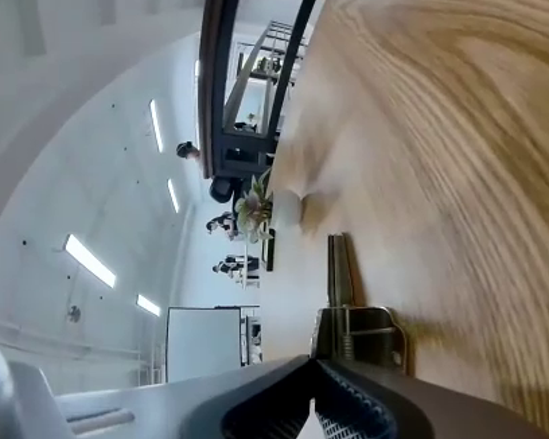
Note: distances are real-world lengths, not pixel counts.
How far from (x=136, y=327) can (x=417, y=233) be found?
599.1 cm

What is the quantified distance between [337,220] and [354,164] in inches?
2.04

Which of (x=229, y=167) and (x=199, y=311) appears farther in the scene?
(x=199, y=311)

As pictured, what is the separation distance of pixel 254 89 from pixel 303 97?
211.08 inches

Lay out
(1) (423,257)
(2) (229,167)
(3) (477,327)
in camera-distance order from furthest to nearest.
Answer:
1. (2) (229,167)
2. (1) (423,257)
3. (3) (477,327)

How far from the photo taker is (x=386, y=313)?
97mm

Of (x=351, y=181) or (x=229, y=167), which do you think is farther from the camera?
(x=229, y=167)

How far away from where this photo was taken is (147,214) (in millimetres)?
5761

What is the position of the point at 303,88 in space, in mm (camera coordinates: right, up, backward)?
(50, 277, -405)

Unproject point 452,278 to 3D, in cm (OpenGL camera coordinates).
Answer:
(7.3, -2.2, -6.2)

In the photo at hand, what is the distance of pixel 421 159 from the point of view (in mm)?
90

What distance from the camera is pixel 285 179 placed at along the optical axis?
0.454m

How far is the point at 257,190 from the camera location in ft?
0.903

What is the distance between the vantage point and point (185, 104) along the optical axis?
16.589ft

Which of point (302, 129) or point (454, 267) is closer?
point (454, 267)

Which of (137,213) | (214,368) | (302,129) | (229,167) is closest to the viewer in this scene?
(302,129)

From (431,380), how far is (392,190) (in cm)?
10.7

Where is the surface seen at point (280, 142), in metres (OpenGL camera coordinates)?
(0.013, 0.230, -0.610)

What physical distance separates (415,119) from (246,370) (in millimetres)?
158

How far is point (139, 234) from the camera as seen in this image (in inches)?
208.71

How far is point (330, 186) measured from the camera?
20.9 centimetres

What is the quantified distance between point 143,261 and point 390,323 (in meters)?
6.512

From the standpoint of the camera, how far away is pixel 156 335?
15.274 ft
